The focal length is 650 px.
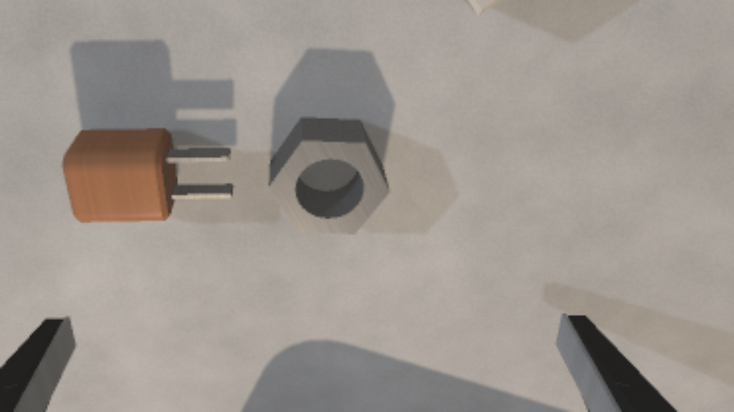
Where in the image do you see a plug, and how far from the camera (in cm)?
(133,174), 17.9 cm

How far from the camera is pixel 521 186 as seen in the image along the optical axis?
22.3cm

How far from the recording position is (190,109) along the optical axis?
0.640ft

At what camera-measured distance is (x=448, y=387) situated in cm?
27.1

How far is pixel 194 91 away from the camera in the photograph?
7.56 inches

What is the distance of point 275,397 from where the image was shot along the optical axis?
0.265 meters

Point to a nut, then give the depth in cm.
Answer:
(332, 204), 20.8 cm

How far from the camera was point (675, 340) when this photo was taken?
268 mm

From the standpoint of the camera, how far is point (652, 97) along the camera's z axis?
210mm

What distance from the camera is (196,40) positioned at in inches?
7.25
